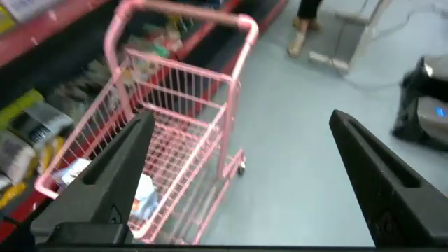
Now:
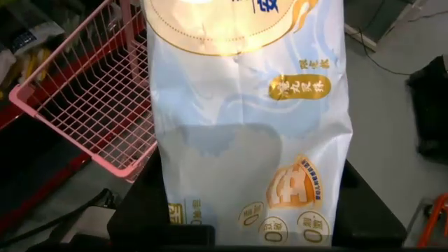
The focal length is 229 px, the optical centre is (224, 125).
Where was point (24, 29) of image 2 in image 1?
[40, 125]
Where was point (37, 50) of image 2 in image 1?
[51, 140]
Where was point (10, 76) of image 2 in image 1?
[30, 167]
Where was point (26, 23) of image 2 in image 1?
[41, 119]
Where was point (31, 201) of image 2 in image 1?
out of view
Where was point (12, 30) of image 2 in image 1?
[30, 128]
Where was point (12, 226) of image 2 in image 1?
out of view
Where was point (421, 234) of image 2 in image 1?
out of view
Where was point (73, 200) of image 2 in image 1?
out of view
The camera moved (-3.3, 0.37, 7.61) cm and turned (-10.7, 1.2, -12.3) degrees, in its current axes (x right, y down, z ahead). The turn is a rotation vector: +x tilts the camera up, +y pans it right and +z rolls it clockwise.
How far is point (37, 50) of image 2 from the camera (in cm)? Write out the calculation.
Same point in image 1: (51, 140)
Lens distortion: small
Without the rotation = (51, 140) rotated by (10.7, -1.2, 12.3) degrees = (45, 58)
Parallax in x = 45 − 37 = 8 px, too small to triangulate
Depth ≈ 67.1 cm
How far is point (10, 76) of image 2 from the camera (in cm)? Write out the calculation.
Same point in image 1: (30, 167)
Lens distortion: small
Without the rotation = (30, 167) rotated by (10.7, -1.2, 12.3) degrees = (22, 81)
Parallax in x = 22 − 10 = 12 px
Pixels from centre = 22 − 224 = -202 px
Depth = (focal length × move right − pixels from centre × move ahead) / parallax = (229 × (-3.3) − (-202) × 7.61) / 12 = (-755.7 − (-1537.22)) / 12 = 781.52 / 12 = 65.1 cm
